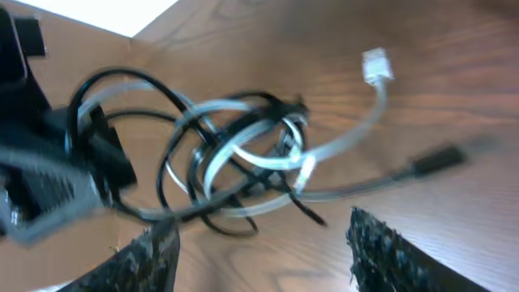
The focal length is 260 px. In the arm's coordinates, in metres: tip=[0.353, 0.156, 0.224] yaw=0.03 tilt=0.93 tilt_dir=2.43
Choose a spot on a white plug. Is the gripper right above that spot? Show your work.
White plug: at (377, 70)
Where the gripper would land: (425, 205)
Error right in the image ≈ -0.035 m
Error up in the image ≈ 0.148 m
Image right, in the arm's axes = (cos(yaw), sin(yaw)) = (cos(0.03), sin(0.03)) = (1.000, 0.030)
Image up, in the arm's axes = (-sin(yaw), cos(yaw)) = (-0.030, 1.000)
Move = error right × image right + error up × image up = -0.035 × (1.000, 0.030) + 0.148 × (-0.030, 1.000) = (-0.039, 0.147) m
New position = tip + move = (0.353, 0.156) + (-0.039, 0.147) = (0.314, 0.303) m
Distance to move = √((-0.039)² + 0.147²) = 0.152 m
Lined up (within 0.02 m)? 0.152 ≥ 0.02, so no
